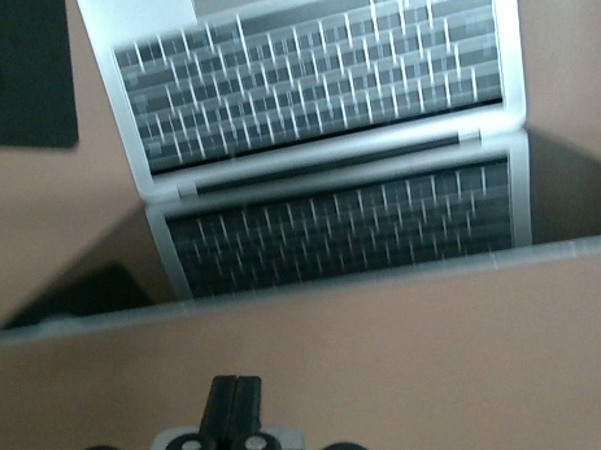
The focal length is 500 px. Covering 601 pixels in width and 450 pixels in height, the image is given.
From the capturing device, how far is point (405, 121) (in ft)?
1.232

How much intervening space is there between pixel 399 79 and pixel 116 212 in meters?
0.251

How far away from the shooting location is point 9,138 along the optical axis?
1.314 ft

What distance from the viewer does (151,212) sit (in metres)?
0.412

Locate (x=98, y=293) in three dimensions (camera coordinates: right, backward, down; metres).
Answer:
(-0.109, -0.263, 0.037)

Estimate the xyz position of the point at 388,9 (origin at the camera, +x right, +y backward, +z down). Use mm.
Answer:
(61, -350, -150)

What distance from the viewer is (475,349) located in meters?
0.440

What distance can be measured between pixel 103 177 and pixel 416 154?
25.2cm

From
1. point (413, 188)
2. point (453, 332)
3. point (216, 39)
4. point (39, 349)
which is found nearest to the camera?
point (216, 39)

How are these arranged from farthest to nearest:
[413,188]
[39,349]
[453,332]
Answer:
1. [39,349]
2. [453,332]
3. [413,188]

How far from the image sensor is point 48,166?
40.7 centimetres

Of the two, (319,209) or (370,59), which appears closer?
(370,59)

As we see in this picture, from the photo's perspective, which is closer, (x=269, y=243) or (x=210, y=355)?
(x=269, y=243)

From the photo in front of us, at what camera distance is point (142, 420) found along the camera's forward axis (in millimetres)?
488

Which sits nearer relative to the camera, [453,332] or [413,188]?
[413,188]

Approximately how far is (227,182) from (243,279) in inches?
3.42

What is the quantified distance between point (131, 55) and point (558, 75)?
31.0 centimetres

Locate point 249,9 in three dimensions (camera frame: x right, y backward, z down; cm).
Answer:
(-3.6, -35.4, -15.4)

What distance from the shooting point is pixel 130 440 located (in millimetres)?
497

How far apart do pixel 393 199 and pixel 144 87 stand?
211mm

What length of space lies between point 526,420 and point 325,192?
0.909 ft

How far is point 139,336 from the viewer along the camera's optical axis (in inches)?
17.96

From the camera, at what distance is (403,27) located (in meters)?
0.354
